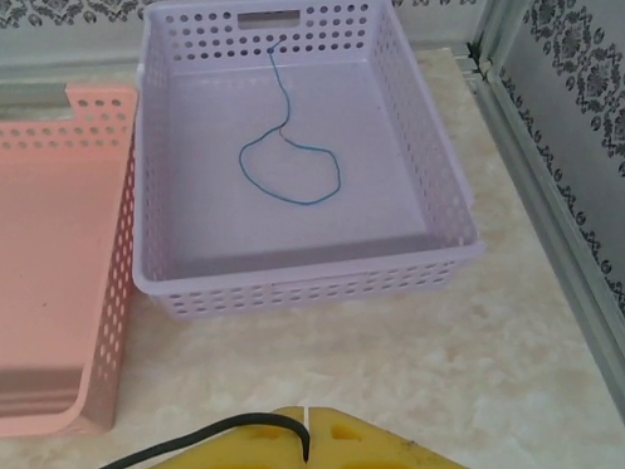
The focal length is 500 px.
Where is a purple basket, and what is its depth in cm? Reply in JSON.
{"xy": [304, 286], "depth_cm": 36.9}
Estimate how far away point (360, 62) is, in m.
0.583
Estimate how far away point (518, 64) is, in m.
0.607
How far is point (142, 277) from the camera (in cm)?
33.3
